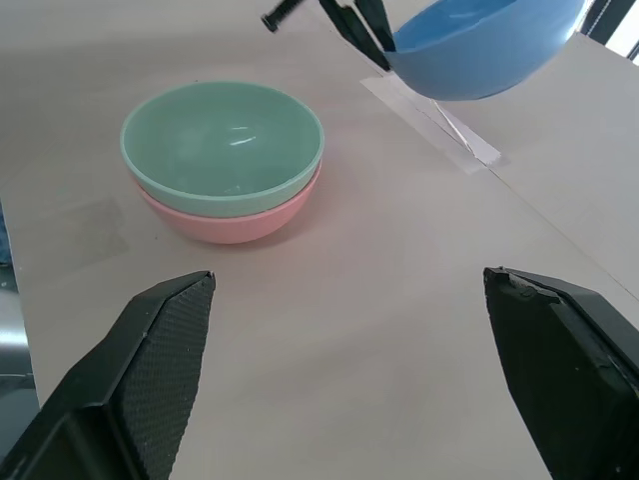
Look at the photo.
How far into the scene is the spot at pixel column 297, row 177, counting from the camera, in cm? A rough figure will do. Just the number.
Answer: 24
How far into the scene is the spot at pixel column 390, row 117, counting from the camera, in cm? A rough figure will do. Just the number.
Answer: 42
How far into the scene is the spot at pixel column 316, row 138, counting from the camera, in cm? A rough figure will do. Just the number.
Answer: 29
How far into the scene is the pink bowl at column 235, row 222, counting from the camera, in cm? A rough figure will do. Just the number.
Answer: 24
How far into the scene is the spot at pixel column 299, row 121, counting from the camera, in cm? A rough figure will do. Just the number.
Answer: 31
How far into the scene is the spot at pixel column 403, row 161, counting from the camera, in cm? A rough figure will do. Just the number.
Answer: 38
